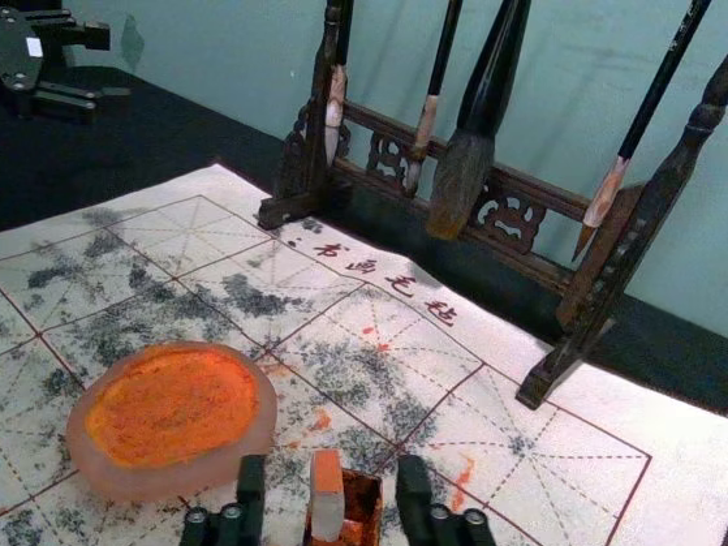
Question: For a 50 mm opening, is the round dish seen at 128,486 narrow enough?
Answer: No.

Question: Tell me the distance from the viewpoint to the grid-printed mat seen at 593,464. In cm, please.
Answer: 27.0 cm from the camera.

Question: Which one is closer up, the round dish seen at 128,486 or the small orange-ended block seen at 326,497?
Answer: Going with the small orange-ended block.

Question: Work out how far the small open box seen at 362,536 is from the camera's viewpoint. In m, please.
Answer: Its depth is about 0.209 m.

